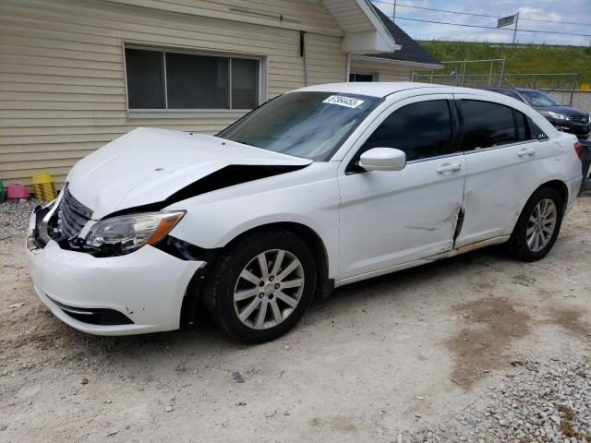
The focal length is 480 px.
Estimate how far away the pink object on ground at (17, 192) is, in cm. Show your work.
Endpoints: (6, 193), (28, 193)
True size ≈ 32.4 cm
Size in the image = 28 − 6 = 22 px
Depth = focal length × true size / size in the image = 480 × 32.4 / 22 = 706.9 cm
